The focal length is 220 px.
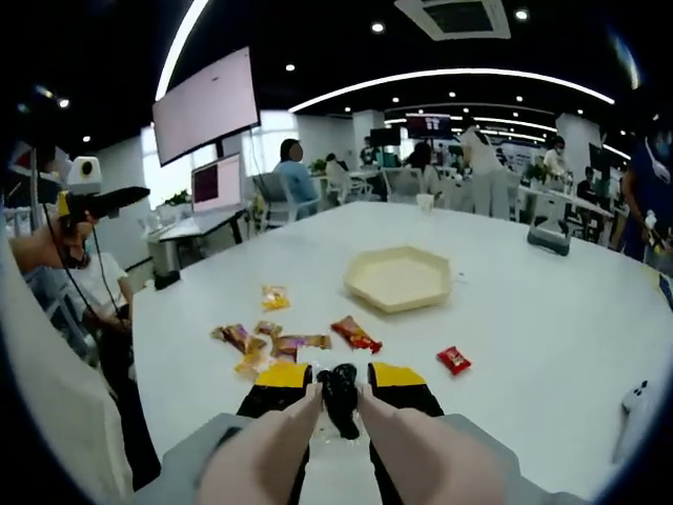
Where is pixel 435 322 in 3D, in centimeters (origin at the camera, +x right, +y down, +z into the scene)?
(14.9, 9.7, 31.7)

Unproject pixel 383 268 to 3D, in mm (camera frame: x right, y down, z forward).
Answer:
(92, 18, 474)

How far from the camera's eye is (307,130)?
5.044 m

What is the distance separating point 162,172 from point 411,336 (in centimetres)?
484.3

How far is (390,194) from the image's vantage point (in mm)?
2231

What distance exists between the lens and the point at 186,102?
1.904ft

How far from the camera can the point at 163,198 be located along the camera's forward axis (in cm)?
317.9

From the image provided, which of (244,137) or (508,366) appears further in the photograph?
(244,137)

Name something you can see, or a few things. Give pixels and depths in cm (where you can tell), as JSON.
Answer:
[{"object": "white controller", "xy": [637, 405]}, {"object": "hexagonal cream tray", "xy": [399, 278], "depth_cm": 43.4}, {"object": "long red-brown bar", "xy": [354, 335], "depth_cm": 30.0}, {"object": "small yellow packet", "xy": [274, 297], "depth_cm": 40.2}, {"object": "small red packet", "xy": [454, 360], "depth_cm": 23.0}, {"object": "white round table", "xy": [546, 348]}]

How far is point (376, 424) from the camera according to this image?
6.7 cm

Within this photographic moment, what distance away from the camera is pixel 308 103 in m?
4.281

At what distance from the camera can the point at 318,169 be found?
410.6 centimetres

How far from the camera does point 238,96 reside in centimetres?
57.4

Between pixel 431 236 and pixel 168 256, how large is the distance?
1.971 m

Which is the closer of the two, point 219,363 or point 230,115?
point 219,363

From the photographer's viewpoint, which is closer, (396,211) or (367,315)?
(367,315)

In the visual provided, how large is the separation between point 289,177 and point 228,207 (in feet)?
3.655

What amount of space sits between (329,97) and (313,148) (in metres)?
1.556
